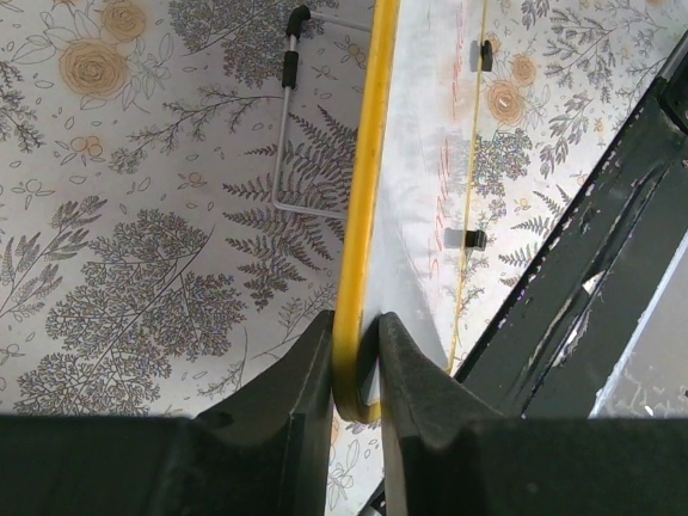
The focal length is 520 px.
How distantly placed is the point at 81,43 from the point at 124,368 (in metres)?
0.209

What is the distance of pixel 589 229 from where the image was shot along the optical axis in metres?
0.465

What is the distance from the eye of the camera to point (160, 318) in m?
0.332

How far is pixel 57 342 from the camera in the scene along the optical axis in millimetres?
311

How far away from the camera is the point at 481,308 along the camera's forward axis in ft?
1.363

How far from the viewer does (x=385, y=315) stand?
0.441 ft

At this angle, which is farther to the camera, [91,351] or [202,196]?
[202,196]

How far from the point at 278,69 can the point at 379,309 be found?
288mm

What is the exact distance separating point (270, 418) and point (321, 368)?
0.029 metres

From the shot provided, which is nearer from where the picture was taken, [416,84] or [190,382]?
[416,84]

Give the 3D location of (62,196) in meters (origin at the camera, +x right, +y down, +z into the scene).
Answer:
(-0.173, -0.038, 0.321)

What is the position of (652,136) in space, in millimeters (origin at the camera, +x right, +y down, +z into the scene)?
(317, -124, 509)

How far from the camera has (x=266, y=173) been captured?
366 millimetres

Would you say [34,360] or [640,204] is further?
[640,204]

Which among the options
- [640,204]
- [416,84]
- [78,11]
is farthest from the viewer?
[640,204]

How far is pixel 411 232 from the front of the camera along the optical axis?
0.595 feet

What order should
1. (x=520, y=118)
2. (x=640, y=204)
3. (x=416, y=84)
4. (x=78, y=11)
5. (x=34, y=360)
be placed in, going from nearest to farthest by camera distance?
(x=416, y=84) < (x=34, y=360) < (x=78, y=11) < (x=520, y=118) < (x=640, y=204)

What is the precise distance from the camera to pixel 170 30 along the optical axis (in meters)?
0.355

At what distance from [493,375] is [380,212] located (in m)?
0.316

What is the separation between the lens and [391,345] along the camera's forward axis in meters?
0.112

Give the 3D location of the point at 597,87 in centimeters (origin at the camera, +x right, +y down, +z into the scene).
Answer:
(25.0, -16.8, 49.3)

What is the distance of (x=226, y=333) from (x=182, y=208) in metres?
0.088

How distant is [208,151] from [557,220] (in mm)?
304
